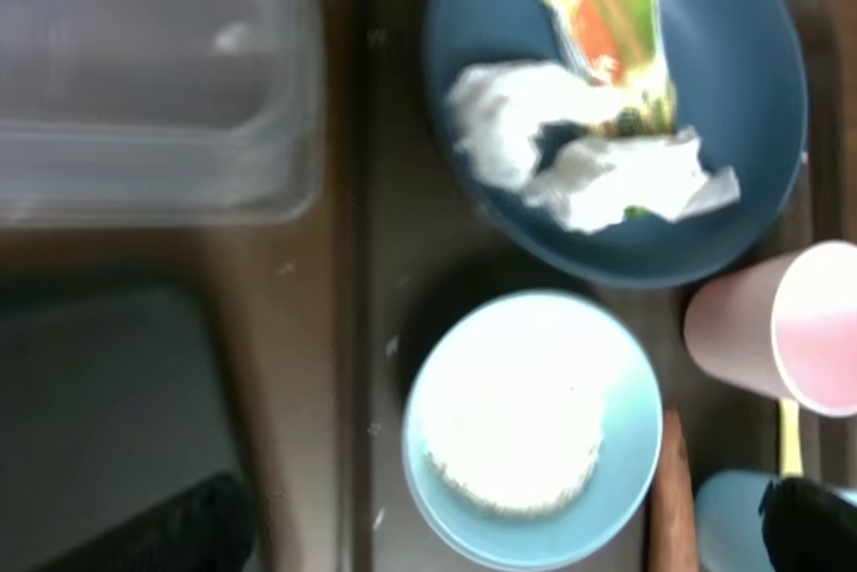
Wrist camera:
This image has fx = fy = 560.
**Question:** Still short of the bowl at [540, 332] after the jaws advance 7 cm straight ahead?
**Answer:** yes

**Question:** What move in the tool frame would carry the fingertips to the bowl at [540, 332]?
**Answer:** It's 1.6 cm to the right, 5.6 cm down and 16.5 cm forward in the gripper's frame.

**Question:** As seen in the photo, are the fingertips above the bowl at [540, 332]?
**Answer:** No.

